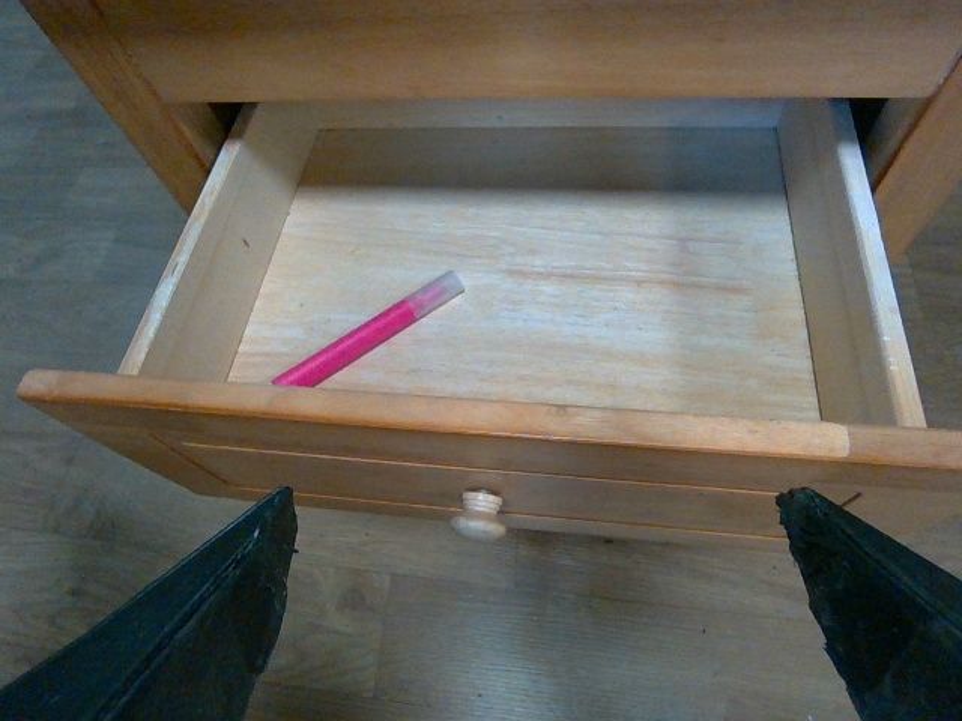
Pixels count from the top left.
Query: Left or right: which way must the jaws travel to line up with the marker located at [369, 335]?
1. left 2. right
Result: 1. left
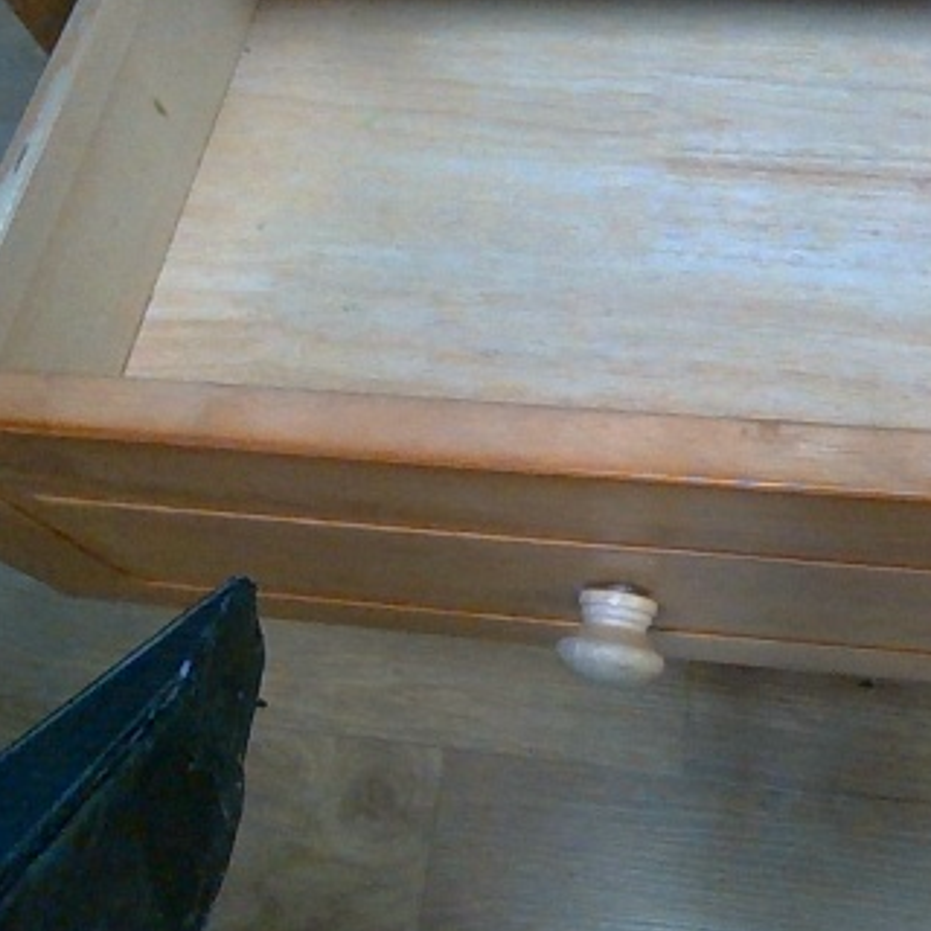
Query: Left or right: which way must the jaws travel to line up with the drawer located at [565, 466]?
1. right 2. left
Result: 2. left
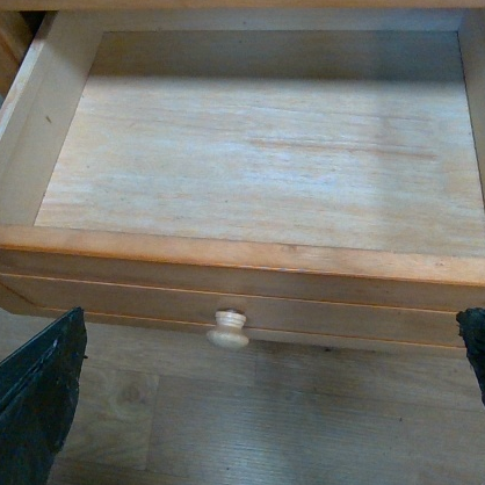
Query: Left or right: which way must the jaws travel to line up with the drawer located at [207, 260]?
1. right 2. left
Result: 2. left
